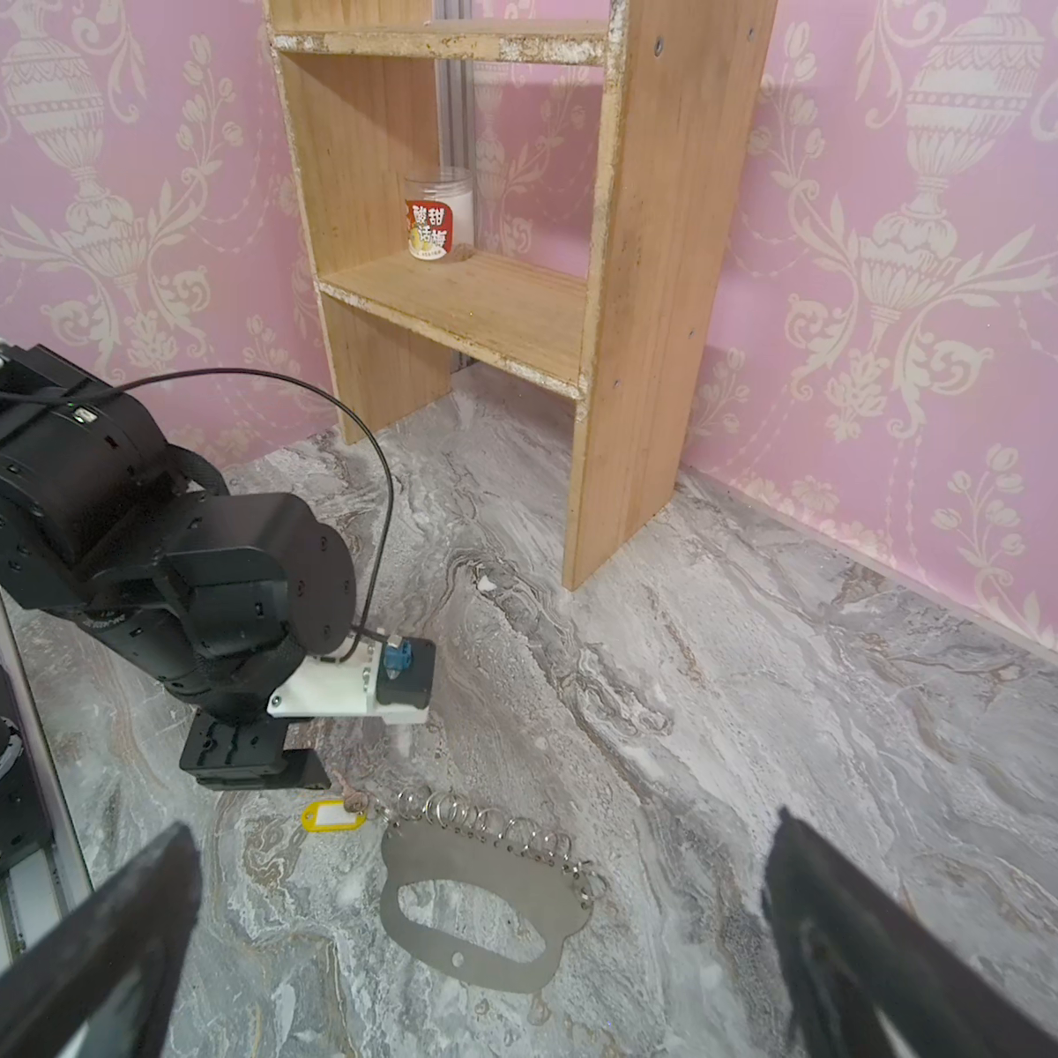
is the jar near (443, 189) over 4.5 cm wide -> yes
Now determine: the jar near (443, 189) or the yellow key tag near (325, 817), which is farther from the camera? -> the jar
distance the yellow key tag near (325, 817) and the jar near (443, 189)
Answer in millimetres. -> 609 mm
